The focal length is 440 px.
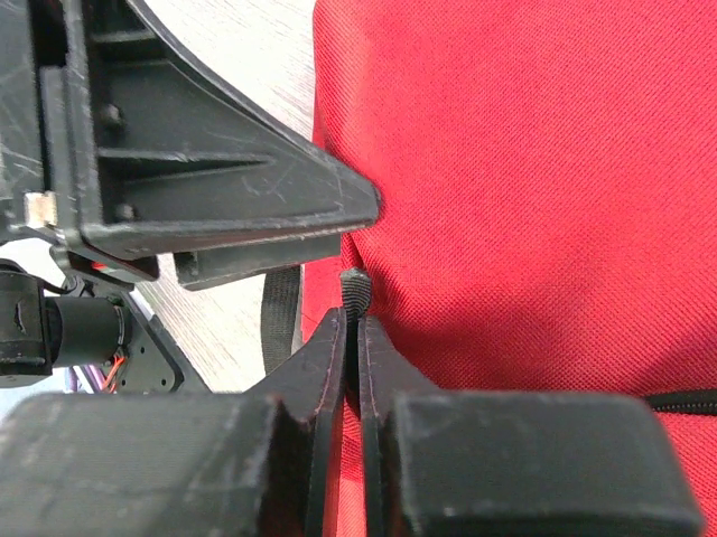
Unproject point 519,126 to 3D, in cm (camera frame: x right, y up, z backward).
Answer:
(4.8, 4.3, -13.1)

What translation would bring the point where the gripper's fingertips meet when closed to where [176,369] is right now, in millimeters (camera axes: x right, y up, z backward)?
(-156, -70, -228)

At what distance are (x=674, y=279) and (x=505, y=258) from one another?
0.043 m

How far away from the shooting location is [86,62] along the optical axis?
0.395ft

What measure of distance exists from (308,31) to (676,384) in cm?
33.4

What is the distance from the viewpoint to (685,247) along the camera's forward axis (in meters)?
0.114

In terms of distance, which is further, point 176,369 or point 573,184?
point 176,369

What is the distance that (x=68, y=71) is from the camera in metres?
0.119

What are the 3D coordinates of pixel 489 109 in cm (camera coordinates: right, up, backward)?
(4.0, 4.9, -13.5)

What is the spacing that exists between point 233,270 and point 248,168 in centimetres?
5.3

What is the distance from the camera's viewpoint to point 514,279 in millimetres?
131

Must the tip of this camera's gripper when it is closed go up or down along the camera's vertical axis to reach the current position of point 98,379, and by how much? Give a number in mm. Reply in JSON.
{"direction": "down", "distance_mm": 91}

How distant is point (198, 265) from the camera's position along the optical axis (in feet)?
0.577

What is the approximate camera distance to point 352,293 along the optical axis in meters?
0.137

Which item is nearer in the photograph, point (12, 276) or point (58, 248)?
point (58, 248)

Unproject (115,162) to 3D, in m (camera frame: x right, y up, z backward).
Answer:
(-0.068, 0.029, -0.121)

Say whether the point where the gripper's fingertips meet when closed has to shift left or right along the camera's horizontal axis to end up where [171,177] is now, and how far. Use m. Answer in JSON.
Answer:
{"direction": "left", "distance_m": 0.054}

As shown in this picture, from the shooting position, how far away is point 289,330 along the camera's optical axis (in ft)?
0.997

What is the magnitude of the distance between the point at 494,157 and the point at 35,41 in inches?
5.48

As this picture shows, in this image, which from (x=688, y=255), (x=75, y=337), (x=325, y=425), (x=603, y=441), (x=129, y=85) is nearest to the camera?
(x=603, y=441)

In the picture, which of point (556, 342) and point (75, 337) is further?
point (75, 337)

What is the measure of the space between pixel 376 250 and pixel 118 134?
8.7cm

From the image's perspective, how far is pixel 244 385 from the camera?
0.344 metres

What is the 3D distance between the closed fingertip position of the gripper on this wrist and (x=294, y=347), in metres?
0.161

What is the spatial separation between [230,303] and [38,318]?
0.462 feet

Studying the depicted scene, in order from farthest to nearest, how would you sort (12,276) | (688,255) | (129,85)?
1. (12,276)
2. (129,85)
3. (688,255)

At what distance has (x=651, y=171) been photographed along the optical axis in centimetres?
11.7
